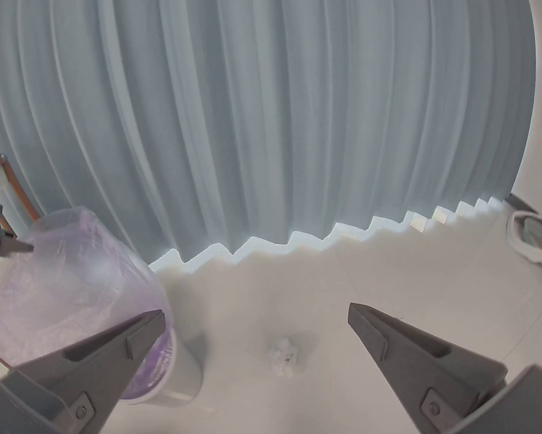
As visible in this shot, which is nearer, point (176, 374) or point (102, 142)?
point (176, 374)

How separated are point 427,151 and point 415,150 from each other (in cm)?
6.4

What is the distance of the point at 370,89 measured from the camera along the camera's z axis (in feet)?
1.84

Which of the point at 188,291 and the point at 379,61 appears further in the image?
the point at 188,291

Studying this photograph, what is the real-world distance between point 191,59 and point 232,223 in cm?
57.3

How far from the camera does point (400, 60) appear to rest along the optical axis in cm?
49.7

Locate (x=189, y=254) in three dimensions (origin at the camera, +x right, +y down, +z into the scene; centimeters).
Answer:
(-34.9, 16.1, 81.4)

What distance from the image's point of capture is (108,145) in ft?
1.75

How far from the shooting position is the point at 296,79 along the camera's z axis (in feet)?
1.75

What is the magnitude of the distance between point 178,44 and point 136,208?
23.54 inches

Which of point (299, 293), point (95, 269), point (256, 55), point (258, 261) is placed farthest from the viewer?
point (258, 261)

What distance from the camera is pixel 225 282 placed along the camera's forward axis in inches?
29.89

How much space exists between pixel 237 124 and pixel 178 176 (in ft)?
0.92

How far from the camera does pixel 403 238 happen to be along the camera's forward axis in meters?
0.85

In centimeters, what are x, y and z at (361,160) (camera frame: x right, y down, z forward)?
(34.7, -21.1, 71.1)

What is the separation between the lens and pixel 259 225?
85.0 centimetres

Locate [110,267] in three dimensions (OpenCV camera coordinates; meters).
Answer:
(-0.313, 0.100, 0.316)

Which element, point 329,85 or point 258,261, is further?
point 258,261

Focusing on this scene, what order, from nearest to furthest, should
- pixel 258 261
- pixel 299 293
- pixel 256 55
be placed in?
1. pixel 256 55
2. pixel 299 293
3. pixel 258 261

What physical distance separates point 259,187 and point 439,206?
97.5 centimetres

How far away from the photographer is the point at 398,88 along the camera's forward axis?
0.56m

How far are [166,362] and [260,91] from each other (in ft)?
2.34

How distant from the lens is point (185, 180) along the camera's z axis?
2.270 feet
